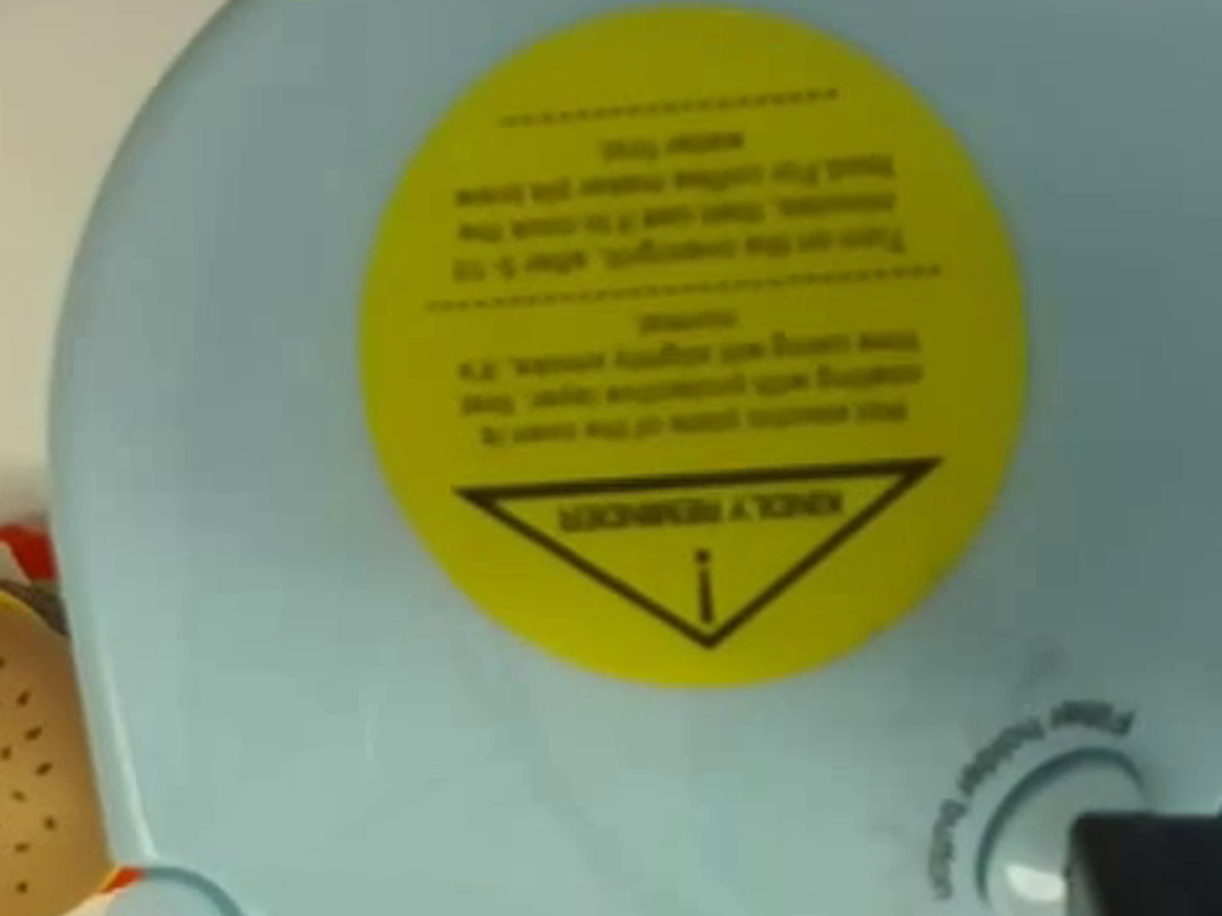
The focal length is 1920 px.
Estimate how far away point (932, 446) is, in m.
0.185
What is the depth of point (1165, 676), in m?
0.188
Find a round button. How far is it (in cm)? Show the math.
Location: (1024, 885)
Endpoints: (995, 907), (1111, 755)
Apparent size = sqrt((1111 - 995)^2 + (907 - 755)^2) = 191 px
Real size: about 1.9 cm
Depth = focal length * real size / apparent size = 1920 * 1.9 / 191 = 19.1 cm
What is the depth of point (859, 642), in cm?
18.9
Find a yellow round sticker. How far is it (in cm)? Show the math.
Location: (686, 336)
Endpoints: (692, 9), (692, 684)
Apparent size = 684 - 9 = 675 px
Real size: about 6.4 cm
Depth = focal length * real size / apparent size = 1920 * 6.4 / 675 = 18.2 cm
